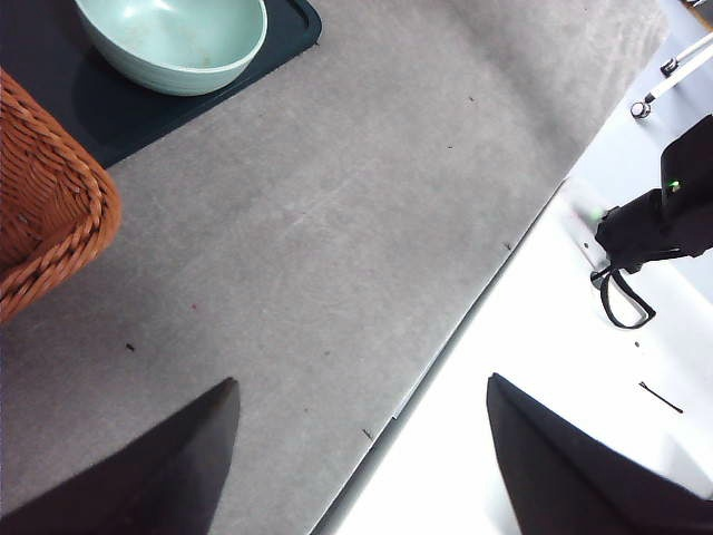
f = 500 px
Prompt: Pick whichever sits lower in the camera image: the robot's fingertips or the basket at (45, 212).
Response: The robot's fingertips are lower in the camera image.

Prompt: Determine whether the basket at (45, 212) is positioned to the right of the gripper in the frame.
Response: no

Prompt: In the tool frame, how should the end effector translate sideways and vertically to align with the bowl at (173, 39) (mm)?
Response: Move the gripper 144 millimetres to the left and 98 millimetres up.

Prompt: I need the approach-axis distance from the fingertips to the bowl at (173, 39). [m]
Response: 0.310 metres along the approach axis.

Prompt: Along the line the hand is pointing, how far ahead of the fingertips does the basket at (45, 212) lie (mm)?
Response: Approx. 166 millimetres.

